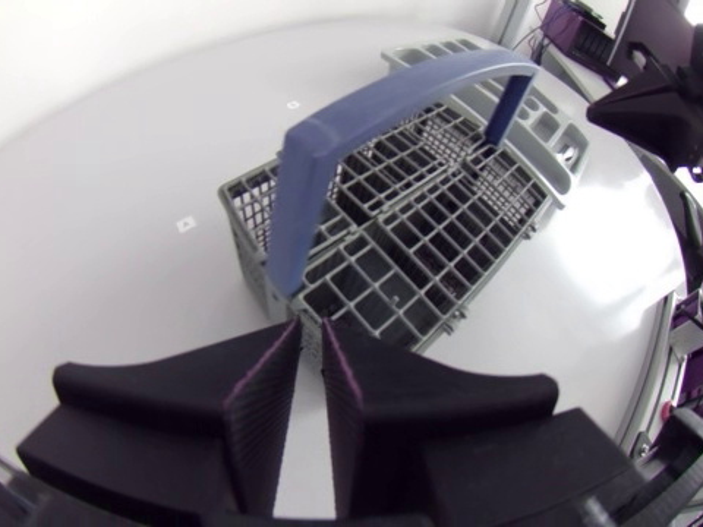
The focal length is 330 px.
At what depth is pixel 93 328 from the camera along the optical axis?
0.762 feet

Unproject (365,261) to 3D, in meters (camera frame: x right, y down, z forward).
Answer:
(0.008, -0.001, 0.180)

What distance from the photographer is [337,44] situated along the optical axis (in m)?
0.545

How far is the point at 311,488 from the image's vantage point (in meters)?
0.214

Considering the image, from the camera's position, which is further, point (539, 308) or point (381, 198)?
point (539, 308)

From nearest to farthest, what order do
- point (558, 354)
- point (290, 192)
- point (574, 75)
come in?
point (290, 192)
point (558, 354)
point (574, 75)

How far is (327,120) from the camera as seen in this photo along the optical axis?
0.094 m

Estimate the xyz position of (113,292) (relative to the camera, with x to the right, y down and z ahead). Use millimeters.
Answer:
(-221, 31, 253)

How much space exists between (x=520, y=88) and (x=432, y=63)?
130 mm

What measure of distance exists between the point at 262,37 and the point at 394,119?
609 millimetres

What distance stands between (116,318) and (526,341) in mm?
400

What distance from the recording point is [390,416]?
0.039 metres

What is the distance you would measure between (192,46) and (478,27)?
3.686 ft

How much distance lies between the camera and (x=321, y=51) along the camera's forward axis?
51.7cm

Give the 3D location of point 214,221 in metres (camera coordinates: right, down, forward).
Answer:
(-0.137, -0.041, 0.311)

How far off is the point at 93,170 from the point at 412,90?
1.334 feet

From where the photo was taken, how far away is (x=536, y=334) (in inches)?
12.36

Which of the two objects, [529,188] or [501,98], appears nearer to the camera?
[501,98]

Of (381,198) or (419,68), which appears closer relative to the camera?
(419,68)

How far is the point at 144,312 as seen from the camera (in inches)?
9.94

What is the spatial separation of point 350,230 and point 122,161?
1.091 feet

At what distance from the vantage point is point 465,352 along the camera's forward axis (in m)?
0.292

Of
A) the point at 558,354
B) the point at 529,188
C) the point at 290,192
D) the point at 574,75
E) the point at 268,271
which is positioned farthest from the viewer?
the point at 574,75
